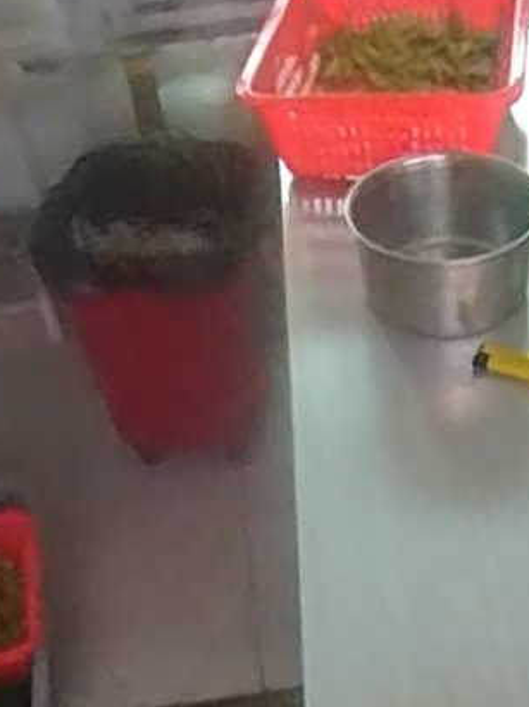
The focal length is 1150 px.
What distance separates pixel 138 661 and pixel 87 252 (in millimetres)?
649

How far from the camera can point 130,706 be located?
1.569m

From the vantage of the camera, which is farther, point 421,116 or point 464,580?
point 421,116

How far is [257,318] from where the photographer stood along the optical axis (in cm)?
185.7

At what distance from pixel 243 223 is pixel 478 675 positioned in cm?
119.2

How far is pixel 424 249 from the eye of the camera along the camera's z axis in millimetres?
874

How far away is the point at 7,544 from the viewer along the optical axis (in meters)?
1.617

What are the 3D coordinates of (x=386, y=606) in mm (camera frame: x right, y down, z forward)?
(81, 167, 758)

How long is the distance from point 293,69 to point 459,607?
626 mm

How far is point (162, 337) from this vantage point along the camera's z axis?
1.915 meters

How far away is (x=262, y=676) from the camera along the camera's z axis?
5.034 feet

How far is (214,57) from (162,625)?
0.855 meters

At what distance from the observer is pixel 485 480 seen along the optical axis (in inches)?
31.05

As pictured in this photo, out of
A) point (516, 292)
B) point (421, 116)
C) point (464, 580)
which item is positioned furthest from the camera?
point (421, 116)

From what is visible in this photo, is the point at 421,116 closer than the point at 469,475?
No

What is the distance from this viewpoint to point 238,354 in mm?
1878

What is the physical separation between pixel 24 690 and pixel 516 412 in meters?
0.865

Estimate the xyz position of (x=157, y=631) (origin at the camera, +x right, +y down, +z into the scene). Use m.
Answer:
(-0.151, 0.396, 1.651)

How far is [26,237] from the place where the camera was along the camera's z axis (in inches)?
74.57

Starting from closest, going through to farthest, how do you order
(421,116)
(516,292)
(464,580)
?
(464,580) → (516,292) → (421,116)

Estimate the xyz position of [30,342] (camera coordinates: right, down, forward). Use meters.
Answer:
(-0.391, -0.018, 1.963)

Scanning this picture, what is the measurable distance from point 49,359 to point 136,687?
612 mm
